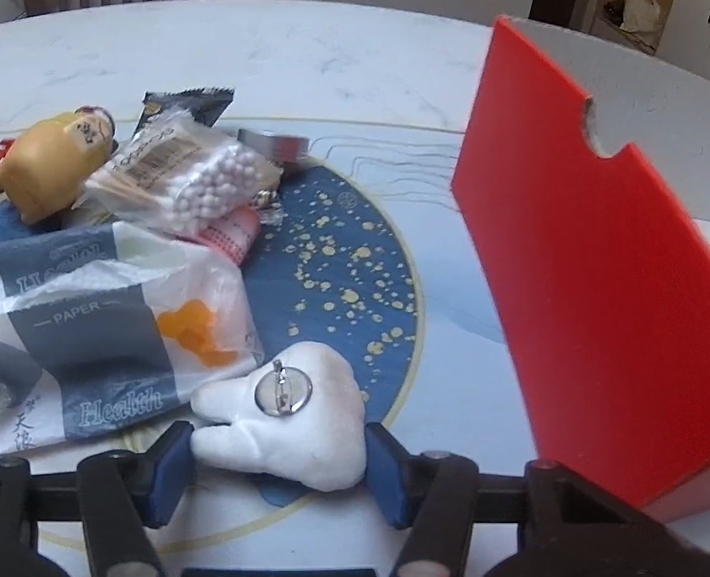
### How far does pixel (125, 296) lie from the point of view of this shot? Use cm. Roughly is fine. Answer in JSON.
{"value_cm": 14}

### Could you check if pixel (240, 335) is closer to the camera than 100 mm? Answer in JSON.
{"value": false}

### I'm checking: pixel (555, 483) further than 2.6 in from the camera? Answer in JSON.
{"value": true}

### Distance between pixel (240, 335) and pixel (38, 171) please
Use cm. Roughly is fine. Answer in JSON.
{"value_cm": 14}

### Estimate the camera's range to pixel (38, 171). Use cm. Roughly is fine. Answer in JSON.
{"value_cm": 20}

